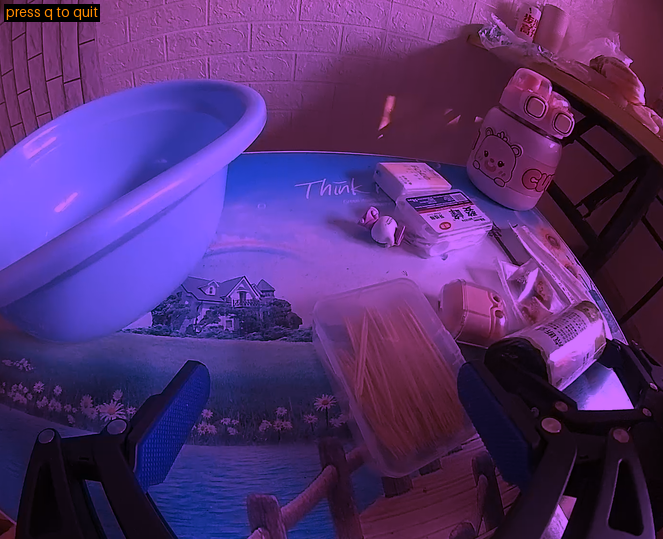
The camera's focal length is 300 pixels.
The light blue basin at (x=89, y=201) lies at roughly 21 cm from the camera.
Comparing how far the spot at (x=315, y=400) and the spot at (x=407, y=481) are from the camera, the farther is the spot at (x=315, y=400).
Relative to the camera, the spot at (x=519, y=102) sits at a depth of 23 cm.
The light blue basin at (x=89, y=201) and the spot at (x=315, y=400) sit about 28 cm from each other.
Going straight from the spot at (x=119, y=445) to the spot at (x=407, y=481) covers 12 cm.
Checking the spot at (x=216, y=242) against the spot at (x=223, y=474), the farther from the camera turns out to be the spot at (x=216, y=242).
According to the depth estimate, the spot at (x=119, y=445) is 5 cm from the camera.
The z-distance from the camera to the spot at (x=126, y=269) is 10 cm.
